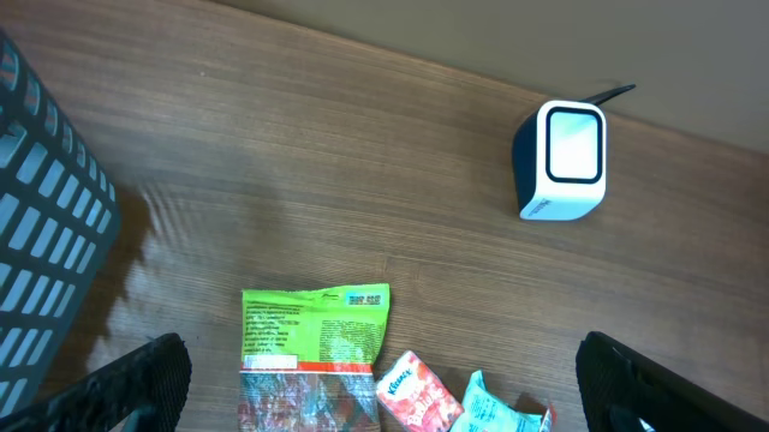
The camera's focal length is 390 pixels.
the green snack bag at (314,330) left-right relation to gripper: Left
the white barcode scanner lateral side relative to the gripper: Right
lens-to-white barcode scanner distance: 42.9 cm
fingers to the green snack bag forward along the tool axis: 20.9 cm
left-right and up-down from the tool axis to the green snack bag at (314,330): Left by 6.6 cm, down by 18.3 cm
